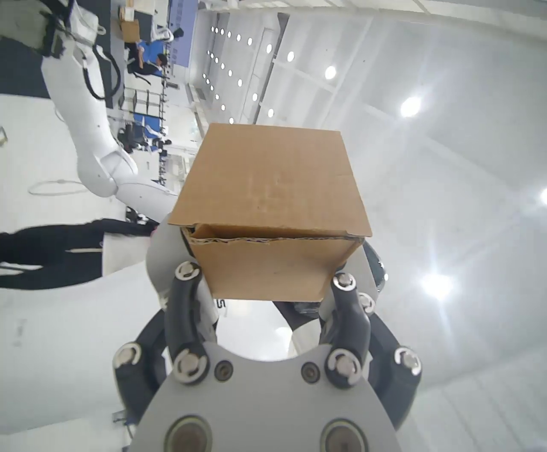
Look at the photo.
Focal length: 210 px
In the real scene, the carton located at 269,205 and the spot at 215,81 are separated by 9.84 m, point to point.
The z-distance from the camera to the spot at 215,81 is 7.81 m.
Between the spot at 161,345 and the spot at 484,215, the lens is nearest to the spot at 161,345.
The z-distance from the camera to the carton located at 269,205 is 0.08 m.
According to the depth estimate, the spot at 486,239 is 3.23 m from the camera.
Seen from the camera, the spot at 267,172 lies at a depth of 0.09 m.
